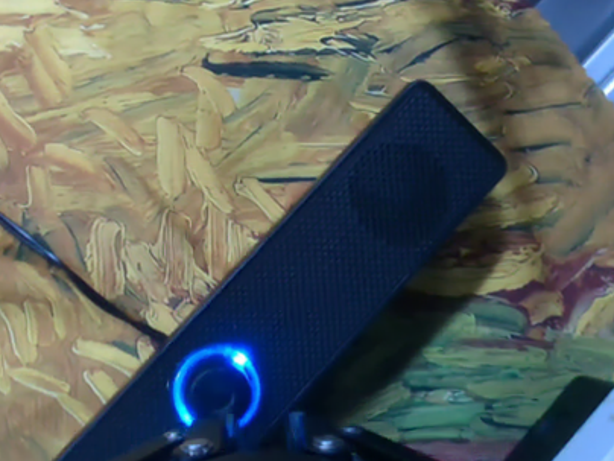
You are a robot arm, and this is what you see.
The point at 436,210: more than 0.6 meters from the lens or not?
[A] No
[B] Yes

[A] No

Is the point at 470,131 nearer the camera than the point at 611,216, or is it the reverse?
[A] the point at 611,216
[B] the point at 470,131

[B] the point at 470,131

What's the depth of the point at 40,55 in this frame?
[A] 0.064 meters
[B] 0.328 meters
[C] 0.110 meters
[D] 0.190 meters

[B] 0.328 meters

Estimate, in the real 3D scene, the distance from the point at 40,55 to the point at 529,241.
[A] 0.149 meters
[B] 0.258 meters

[B] 0.258 meters

